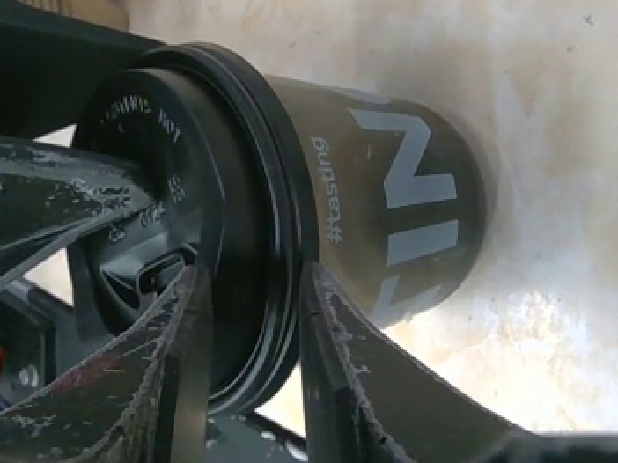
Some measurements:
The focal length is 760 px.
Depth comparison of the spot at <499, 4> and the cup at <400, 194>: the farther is the spot at <499, 4>.
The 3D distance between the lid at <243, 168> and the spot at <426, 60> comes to 10.1 cm.
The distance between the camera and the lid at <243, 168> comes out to 16.2 cm.
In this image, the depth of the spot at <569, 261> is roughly 21.1 cm.
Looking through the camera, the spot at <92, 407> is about 8.1 cm away.
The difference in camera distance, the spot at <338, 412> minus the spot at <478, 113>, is -13.3 cm.
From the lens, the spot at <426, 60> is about 23.8 cm away.
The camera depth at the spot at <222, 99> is 16.8 cm.
